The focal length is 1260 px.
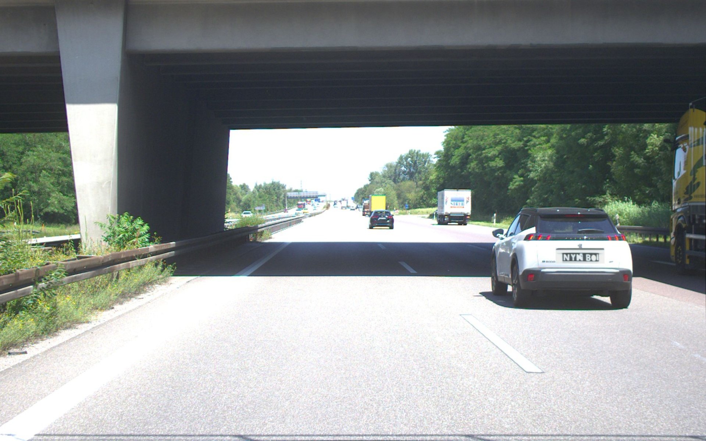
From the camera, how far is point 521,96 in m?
41.3

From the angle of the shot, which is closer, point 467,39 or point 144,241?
point 144,241

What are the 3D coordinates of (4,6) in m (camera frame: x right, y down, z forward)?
(-7.21, -4.35, 26.29)

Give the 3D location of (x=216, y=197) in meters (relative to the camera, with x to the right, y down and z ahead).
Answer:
(-4.70, -0.64, 44.07)

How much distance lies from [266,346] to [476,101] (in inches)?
1222

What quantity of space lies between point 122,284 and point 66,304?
464 centimetres

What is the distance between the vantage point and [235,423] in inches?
351

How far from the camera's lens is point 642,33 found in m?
27.2

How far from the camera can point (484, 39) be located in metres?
27.0

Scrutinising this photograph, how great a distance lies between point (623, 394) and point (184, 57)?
20256mm

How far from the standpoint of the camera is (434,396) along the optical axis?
33.5 ft

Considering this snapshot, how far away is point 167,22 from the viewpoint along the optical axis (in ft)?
87.1

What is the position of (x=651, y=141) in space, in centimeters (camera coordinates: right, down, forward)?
(1855, -455, 7772)

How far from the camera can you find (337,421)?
355 inches

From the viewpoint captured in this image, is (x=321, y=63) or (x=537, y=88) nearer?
(x=321, y=63)

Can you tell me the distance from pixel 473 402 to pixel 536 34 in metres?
18.2

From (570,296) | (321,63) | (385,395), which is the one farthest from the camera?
(321,63)

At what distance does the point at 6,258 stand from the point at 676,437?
28.2 feet

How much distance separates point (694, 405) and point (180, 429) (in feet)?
13.4

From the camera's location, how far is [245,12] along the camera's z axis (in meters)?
26.6

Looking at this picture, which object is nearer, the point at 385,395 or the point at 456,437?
the point at 456,437

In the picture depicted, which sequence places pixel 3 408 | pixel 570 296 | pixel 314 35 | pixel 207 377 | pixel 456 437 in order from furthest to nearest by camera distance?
pixel 314 35, pixel 570 296, pixel 207 377, pixel 3 408, pixel 456 437

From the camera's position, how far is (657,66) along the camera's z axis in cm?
3273
